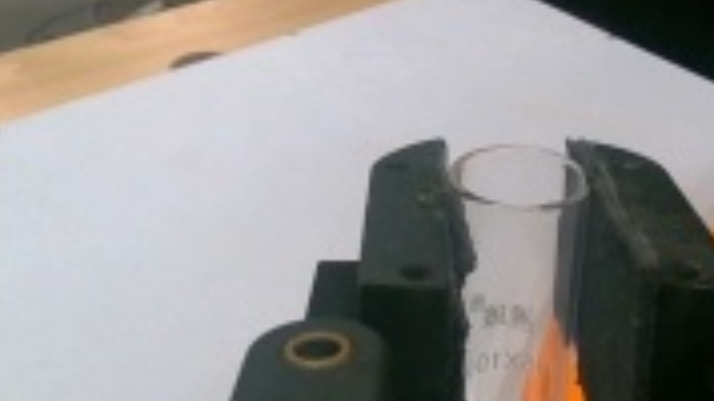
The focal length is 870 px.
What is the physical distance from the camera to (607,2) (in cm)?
132.3

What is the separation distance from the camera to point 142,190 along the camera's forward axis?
1.363 ft

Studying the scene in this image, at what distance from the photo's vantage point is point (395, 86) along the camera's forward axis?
1.718ft

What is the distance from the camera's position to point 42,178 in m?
0.415

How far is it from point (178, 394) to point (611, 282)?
0.844ft

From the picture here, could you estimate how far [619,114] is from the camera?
0.525 meters

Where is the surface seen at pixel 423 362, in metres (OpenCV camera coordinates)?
(0.006, 0.015, 0.079)

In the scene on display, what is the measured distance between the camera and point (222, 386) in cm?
32.5

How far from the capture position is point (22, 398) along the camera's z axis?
1.019 ft

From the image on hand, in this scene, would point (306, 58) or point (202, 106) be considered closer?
point (202, 106)

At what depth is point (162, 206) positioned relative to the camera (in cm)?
40.8

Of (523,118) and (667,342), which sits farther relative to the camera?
(523,118)

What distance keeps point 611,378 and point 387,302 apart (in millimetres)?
25

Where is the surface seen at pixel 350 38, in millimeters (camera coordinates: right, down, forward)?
(-3, -106, 570)

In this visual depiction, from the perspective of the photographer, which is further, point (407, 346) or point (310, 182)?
point (310, 182)

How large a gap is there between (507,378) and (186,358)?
256mm

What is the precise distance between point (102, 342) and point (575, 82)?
348 millimetres

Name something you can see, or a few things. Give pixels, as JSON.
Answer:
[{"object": "clear glass tube", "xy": [507, 386]}]
